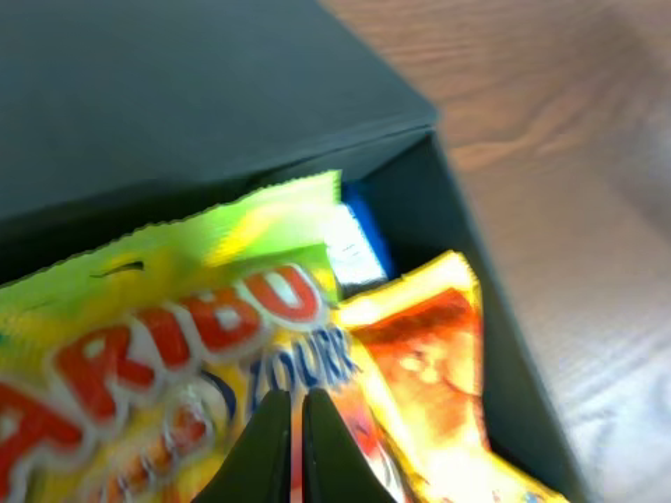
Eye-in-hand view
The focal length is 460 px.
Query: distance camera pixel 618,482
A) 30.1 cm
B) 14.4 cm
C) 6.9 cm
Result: A
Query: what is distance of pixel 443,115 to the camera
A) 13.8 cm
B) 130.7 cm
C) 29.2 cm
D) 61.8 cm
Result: C
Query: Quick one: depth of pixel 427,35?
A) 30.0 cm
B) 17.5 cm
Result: A
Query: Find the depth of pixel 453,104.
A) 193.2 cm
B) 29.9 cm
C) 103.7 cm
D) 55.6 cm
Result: B
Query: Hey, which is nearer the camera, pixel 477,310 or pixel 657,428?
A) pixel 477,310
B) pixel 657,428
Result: A
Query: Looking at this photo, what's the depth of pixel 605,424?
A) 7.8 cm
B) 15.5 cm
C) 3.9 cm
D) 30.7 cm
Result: D
